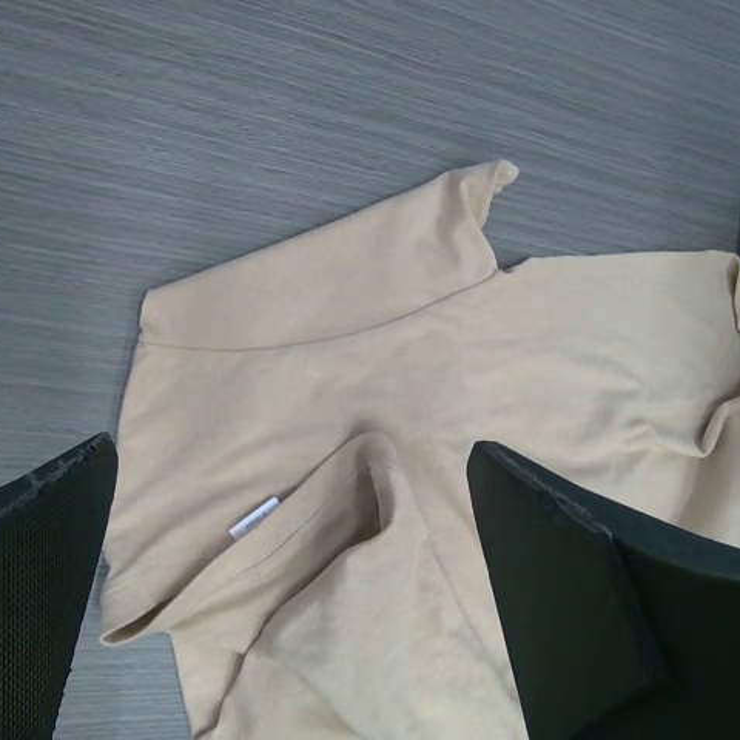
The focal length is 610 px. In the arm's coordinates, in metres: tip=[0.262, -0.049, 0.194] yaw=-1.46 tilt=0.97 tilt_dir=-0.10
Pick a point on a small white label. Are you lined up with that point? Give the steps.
Small white label: pixel (253, 520)
Where the gripper would land if it went straight down: (200, 428)
Error right in the picture ≈ 0.030 m
Error up in the picture ≈ -0.050 m
Picture right, in the arm's axes = (cos(yaw), sin(yaw)) = (cos(-1.46), sin(-1.46)) = (0.111, -0.994)
Picture up, in the arm's axes = (-sin(yaw), cos(yaw)) = (0.994, 0.111)
Move = error right · picture right + error up · picture up = 0.030 · (0.111, -0.994) + (-0.050) · (0.994, 0.111) = (-0.046, -0.035) m
Goal = tip + move = (0.262, -0.049) + (-0.046, -0.035) = (0.216, -0.084) m
Distance to move = √((-0.046)² + (-0.035)²) = 0.058 m
Lined up (within 0.02 m)? 0.058 ≥ 0.02, so no
